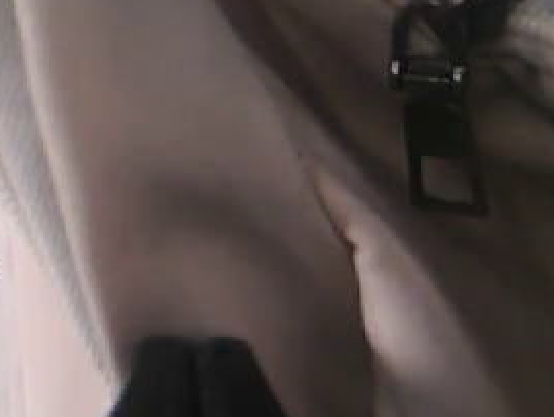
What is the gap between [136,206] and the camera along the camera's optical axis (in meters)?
0.107

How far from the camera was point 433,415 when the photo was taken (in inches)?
4.75

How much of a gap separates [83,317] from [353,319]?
0.109 ft

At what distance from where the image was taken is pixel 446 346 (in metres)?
0.120

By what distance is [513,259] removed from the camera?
0.144 meters

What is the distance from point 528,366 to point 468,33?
0.147ft

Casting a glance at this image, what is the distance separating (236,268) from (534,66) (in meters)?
0.044

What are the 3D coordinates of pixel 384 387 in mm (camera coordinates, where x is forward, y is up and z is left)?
(123, -21, -13)

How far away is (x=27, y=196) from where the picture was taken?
0.345 feet

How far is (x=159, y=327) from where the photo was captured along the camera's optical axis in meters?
0.111

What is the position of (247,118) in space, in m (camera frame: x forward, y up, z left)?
(0.113, 0.010, 0.003)

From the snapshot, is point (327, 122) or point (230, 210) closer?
point (230, 210)

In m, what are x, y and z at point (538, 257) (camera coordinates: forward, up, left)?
(0.146, -0.007, -0.036)

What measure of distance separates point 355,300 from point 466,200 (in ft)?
0.085

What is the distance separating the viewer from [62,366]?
268mm

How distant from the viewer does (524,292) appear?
14.4 cm

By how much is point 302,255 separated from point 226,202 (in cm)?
1.2

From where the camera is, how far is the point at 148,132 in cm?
10.7
